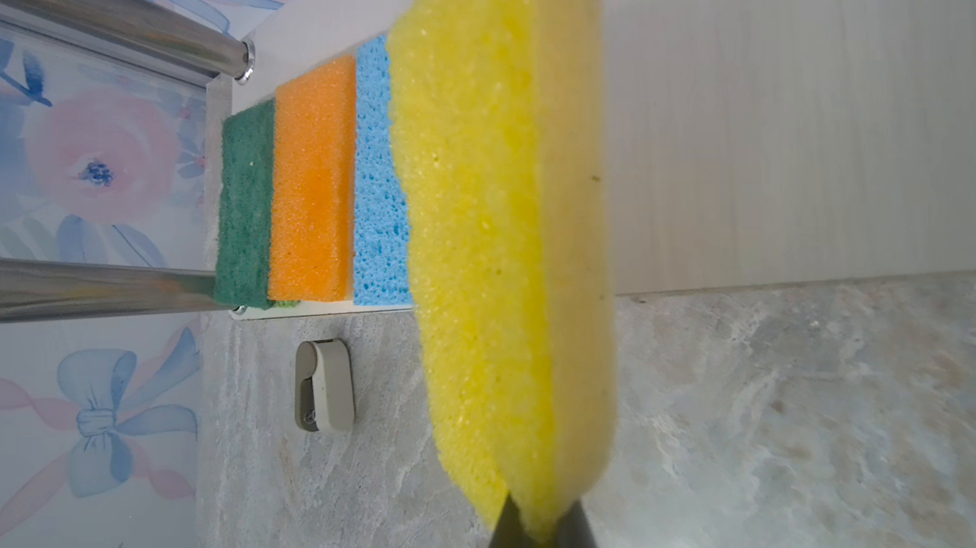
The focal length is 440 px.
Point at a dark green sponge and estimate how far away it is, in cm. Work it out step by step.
Position in the image: (244, 241)
Edge pixels: (242, 305), (245, 109)
Span in pixels = sqrt((245 - 242)^2 + (305 - 109)^2) = 196 px
Physical span ≈ 11.5 cm
Depth = focal length * physical span / span in pixels = 440 * 11.5 / 196 = 25.8 cm
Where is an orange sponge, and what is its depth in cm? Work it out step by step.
Position in the image: (313, 137)
Edge pixels: (309, 300), (318, 67)
Span in pixels = sqrt((318 - 309)^2 + (300 - 67)^2) = 233 px
Physical span ≈ 11.5 cm
Depth = focal length * physical span / span in pixels = 440 * 11.5 / 233 = 21.7 cm
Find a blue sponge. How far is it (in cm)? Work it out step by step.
Position in the image: (382, 231)
Edge pixels: (383, 35), (383, 305)
Span in pixels = 305 - 35 = 270 px
Physical span ≈ 12.0 cm
Depth = focal length * physical span / span in pixels = 440 * 12.0 / 270 = 19.6 cm
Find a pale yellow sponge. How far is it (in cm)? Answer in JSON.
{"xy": [495, 42], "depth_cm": 7.0}
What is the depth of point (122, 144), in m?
0.508
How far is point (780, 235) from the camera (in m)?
0.124
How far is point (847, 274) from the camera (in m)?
0.115
